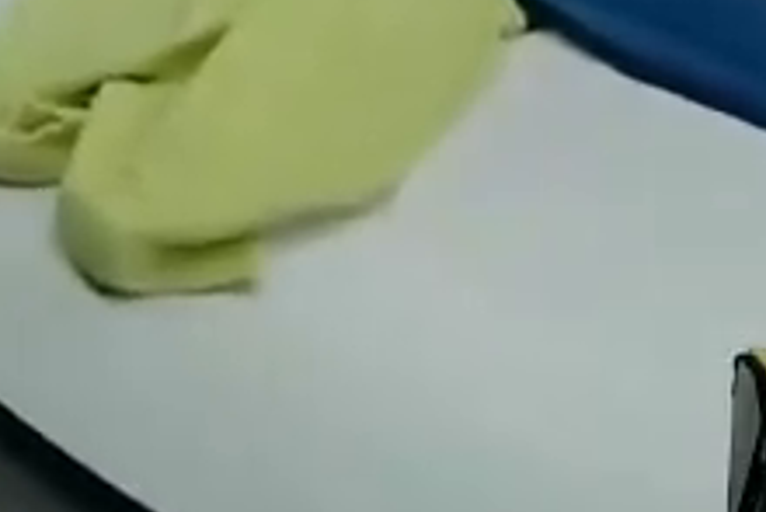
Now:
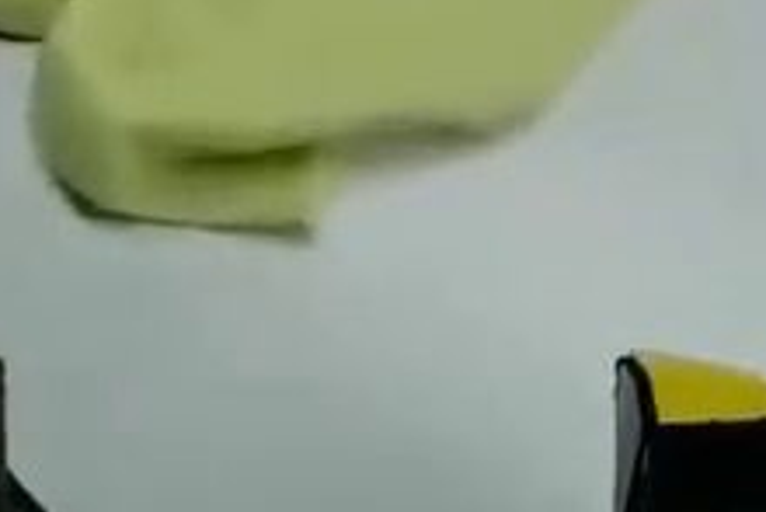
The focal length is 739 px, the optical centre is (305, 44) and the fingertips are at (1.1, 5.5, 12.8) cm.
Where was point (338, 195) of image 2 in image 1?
[271, 260]
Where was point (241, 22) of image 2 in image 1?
[197, 157]
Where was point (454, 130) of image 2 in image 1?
[341, 210]
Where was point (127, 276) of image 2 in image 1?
[142, 329]
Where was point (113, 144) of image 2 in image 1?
[122, 246]
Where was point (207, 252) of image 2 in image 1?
[191, 309]
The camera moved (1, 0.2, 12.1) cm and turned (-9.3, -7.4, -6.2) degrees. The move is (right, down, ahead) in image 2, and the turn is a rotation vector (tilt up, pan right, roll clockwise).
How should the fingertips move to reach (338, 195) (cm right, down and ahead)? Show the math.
In image 1: (271, 260)
Lens distortion: too large to triangulate
Depth by eye ≈ 20.0 cm
Right of the camera = (x - centre x) · depth / focal length = (338 - 305) · 20.0 / 739 = 0.9 cm
Down from the camera = (y - centre y) · depth / focal length = (195 - 44) · 20.0 / 739 = 4.1 cm
Offset = (right, down, depth) - fingertips = (0.9, 4.1, 20.0) - (1.1, 5.5, 12.8) = (-0.2, -1.4, 7.2) cm
Is that point where the fingertips would close? no
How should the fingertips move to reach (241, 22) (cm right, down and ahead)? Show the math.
In image 1: (197, 157)
Lens distortion: too large to triangulate
Depth by eye ≈ 23.8 cm
Right of the camera = (x - centre x) · depth / focal length = (241 - 305) · 23.8 / 739 = -2.1 cm
Down from the camera = (y - centre y) · depth / focal length = (22 - 44) · 23.8 / 739 = -0.7 cm
Offset = (right, down, depth) - fingertips = (-2.1, -0.7, 23.8) - (1.1, 5.5, 12.8) = (-3.2, -6.2, 11.0) cm
Is that point where the fingertips would close? no
